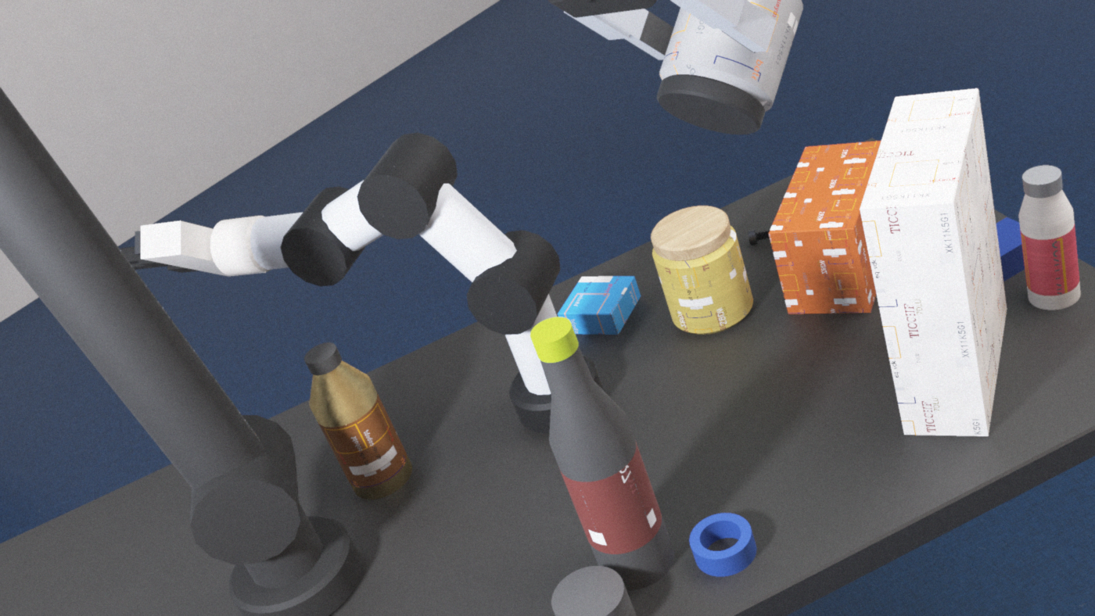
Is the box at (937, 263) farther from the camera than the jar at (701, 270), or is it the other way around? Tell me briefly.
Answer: The jar is further.
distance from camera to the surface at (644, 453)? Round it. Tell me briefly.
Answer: The camera is 108 cm from the surface at (644, 453).
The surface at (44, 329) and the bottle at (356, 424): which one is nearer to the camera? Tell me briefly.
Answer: The bottle at (356, 424), by the look of it.
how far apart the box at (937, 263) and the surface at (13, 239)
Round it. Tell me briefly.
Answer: I'd say 64 cm.
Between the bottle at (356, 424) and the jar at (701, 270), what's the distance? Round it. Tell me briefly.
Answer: Approximately 34 cm.
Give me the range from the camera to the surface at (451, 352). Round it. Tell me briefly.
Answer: Roughly 131 cm from the viewpoint.
